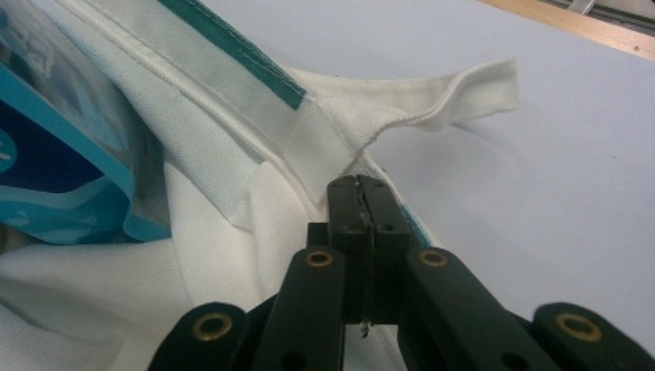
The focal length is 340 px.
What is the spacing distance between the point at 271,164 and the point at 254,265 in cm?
4.6

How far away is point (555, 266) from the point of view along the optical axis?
155 mm

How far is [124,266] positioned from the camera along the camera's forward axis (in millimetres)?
130

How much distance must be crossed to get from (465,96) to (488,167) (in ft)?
0.14

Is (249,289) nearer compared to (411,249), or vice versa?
(411,249)

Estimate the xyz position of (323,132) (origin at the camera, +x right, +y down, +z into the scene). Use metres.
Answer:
(-0.001, -0.023, 0.148)

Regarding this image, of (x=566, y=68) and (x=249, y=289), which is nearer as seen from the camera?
(x=249, y=289)

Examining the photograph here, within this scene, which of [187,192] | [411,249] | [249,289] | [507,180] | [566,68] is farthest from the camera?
[566,68]

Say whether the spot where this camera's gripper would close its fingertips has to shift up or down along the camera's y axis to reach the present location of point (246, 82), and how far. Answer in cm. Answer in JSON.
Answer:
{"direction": "up", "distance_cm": 5.3}

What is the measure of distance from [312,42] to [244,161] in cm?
13.9

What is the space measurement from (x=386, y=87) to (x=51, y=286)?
17.0 cm

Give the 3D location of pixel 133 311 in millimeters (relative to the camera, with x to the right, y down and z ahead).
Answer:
(-73, 48, 126)

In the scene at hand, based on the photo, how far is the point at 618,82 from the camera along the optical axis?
8.22 inches

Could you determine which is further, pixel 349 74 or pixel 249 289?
pixel 349 74

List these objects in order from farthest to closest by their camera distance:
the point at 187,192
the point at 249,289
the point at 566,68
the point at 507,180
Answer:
1. the point at 566,68
2. the point at 507,180
3. the point at 187,192
4. the point at 249,289

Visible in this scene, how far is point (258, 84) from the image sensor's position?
0.15 meters

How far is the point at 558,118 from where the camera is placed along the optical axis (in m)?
0.20

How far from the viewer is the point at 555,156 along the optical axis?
184 millimetres

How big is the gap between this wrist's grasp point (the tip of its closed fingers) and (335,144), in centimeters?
4.1

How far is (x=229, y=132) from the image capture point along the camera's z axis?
5.94 inches

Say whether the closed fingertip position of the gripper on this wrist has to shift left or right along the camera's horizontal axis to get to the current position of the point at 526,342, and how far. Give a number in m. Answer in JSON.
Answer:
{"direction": "right", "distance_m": 0.020}

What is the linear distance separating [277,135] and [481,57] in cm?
16.3

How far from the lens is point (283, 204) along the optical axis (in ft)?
0.45

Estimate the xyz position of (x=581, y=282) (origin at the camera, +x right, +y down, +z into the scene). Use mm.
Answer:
(115, 44, 151)

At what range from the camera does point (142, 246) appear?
138mm

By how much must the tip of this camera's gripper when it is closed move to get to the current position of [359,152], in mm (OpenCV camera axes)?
(5, -20, 30)

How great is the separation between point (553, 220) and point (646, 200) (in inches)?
1.96
